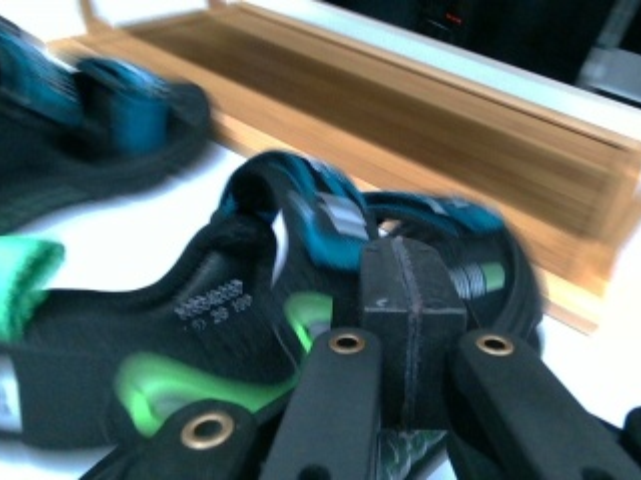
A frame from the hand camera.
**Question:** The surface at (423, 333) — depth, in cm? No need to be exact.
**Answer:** About 8 cm from the camera.

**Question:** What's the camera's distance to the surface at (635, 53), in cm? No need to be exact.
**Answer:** About 170 cm from the camera.

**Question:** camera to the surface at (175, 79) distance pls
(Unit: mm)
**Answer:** 355 mm from the camera.

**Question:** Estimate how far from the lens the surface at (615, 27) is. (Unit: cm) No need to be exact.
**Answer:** I'd say 153 cm.

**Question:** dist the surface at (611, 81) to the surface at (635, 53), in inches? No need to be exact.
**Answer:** It's about 9 in.

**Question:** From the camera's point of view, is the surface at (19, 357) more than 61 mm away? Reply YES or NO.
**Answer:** YES.

